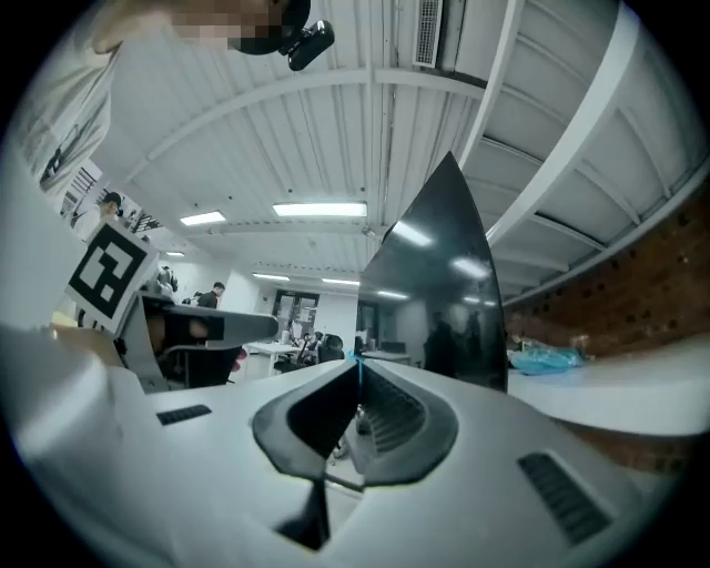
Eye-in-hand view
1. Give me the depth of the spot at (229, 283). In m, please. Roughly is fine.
3.82 m
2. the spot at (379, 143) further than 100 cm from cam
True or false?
true
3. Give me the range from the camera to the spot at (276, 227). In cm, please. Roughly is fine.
267 cm
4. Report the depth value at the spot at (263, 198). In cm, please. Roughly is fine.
214 cm
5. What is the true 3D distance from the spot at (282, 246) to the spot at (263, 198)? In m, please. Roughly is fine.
1.47 m
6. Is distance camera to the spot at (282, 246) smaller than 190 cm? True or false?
false
